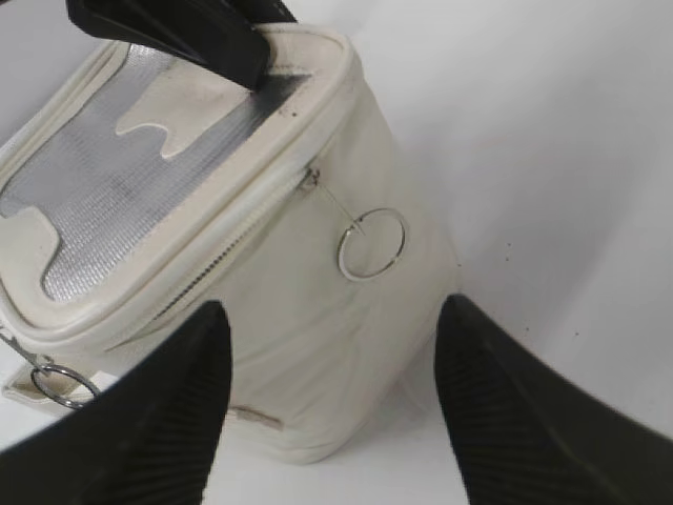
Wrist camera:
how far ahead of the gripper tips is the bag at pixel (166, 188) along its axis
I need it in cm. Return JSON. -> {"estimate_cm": 6.9}
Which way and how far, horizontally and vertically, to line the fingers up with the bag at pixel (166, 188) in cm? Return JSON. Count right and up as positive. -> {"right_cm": -5.6, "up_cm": 1.4}
